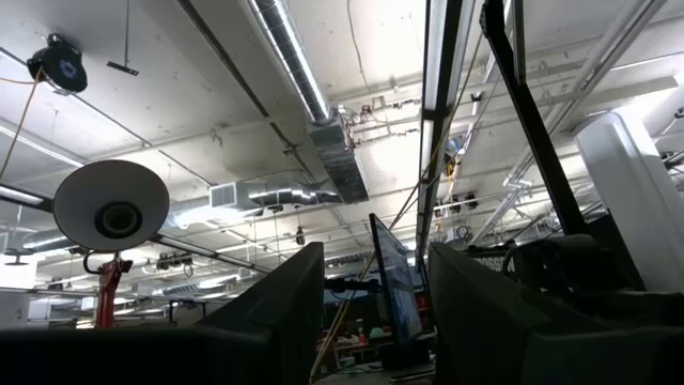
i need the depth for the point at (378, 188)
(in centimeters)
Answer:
approximately 423.3 centimeters
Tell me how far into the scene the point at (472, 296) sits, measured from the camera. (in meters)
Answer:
approximately 0.075 meters
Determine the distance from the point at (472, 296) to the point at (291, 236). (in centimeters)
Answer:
approximately 512.4 centimeters
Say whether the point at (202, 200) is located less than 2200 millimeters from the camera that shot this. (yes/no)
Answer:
no
